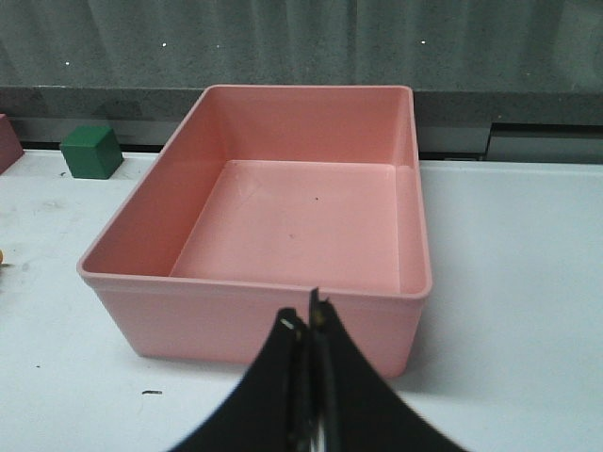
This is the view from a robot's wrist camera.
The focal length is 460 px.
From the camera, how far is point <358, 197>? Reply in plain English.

Point <358, 197> is at a depth of 53.2 centimetres.

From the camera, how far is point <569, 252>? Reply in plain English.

Point <569, 252> is at a depth of 44.9 centimetres.

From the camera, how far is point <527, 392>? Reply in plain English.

Point <527, 392> is at a depth of 33.9 centimetres.

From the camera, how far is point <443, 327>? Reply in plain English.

Point <443, 327> is at a depth of 38.8 centimetres.

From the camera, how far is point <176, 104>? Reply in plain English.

Point <176, 104> is at a depth of 58.5 centimetres.

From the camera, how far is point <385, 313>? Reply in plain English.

Point <385, 313> is at a depth of 29.5 centimetres.

